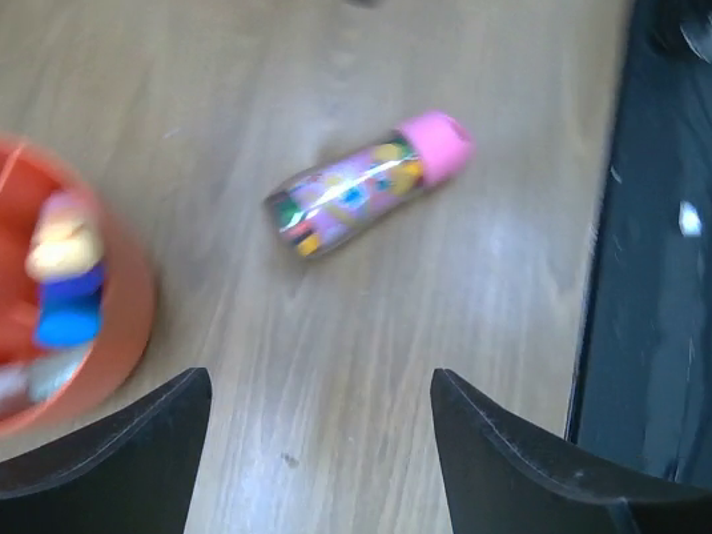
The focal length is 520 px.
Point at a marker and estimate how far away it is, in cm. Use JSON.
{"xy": [365, 187], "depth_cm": 30.7}
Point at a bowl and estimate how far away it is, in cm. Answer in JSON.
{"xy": [112, 329], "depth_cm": 26.1}
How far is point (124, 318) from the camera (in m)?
0.273
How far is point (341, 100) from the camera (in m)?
0.360
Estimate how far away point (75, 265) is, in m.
0.201
